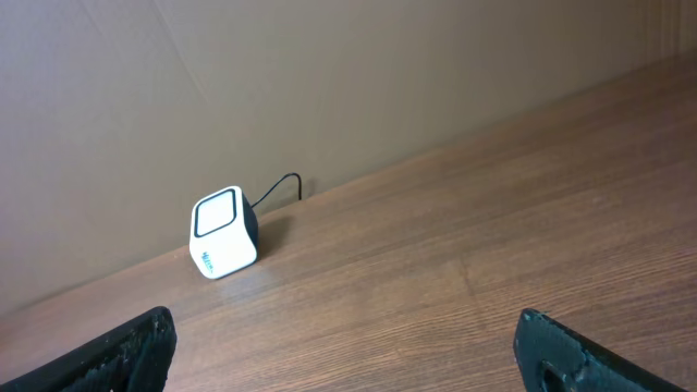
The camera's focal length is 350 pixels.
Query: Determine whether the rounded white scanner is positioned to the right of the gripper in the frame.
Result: no
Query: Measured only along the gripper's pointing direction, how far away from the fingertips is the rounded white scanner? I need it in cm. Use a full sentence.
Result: The remaining forward travel before the fingers are even with the rounded white scanner is 36 cm.
